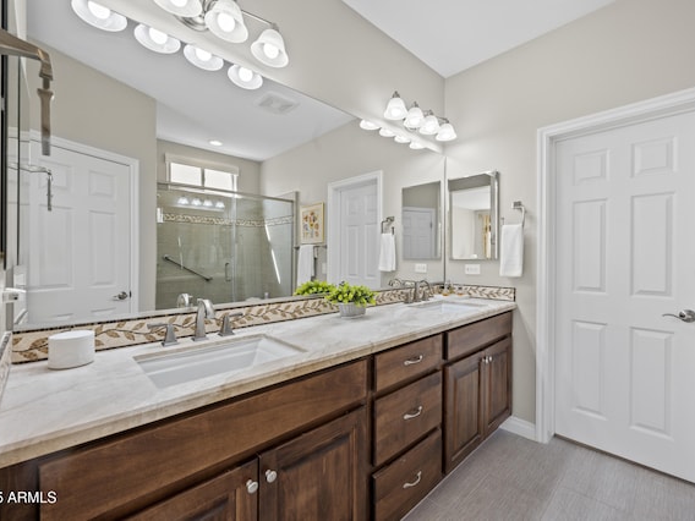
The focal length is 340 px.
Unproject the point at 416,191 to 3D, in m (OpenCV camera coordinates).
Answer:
(0.55, -0.54, 2.61)

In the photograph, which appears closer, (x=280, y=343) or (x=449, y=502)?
(x=280, y=343)

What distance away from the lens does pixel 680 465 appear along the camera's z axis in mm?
1802

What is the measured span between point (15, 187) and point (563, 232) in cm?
269

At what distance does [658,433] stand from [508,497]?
1.01 meters

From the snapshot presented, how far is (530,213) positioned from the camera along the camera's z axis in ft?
7.47

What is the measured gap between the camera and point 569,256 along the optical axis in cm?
221

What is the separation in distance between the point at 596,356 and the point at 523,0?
227cm

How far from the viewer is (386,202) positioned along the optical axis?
2.35 m

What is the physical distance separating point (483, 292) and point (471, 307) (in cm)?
34

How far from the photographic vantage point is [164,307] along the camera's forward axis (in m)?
1.39

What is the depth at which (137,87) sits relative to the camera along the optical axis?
134 centimetres

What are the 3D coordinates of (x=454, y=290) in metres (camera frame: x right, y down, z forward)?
(0.89, 0.25, 2.73)

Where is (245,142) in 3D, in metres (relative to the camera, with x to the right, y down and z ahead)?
(-0.48, -0.56, 1.63)

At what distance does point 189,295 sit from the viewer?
1443mm

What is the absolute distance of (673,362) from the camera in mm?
1829

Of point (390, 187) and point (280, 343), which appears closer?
point (280, 343)

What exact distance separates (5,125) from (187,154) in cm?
62

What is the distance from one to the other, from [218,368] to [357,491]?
70 cm

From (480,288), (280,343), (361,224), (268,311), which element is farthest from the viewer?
(480,288)

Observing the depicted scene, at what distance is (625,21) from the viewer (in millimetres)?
1914

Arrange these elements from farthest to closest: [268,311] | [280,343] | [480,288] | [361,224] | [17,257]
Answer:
[480,288] → [361,224] → [268,311] → [280,343] → [17,257]

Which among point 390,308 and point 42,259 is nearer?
point 42,259
